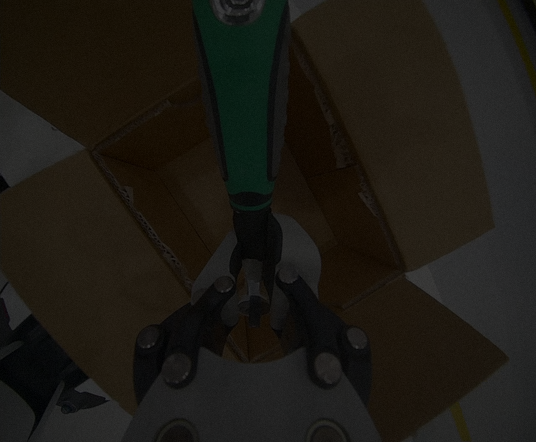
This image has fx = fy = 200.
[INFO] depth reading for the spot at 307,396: 51 mm
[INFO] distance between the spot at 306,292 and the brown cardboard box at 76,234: 213 mm
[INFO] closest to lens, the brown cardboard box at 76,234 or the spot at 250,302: the spot at 250,302
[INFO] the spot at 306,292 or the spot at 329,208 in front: the spot at 306,292
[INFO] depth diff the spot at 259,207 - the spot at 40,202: -81 mm
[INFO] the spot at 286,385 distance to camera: 53 mm
